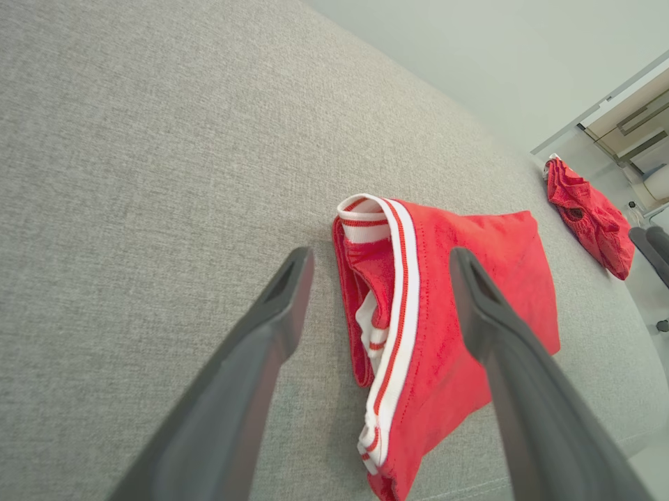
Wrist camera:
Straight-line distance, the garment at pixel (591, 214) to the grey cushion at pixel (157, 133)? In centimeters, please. 48.4
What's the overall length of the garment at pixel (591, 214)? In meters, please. 0.167
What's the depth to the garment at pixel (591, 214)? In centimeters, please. 44.3
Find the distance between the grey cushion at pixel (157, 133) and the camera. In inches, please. 6.6
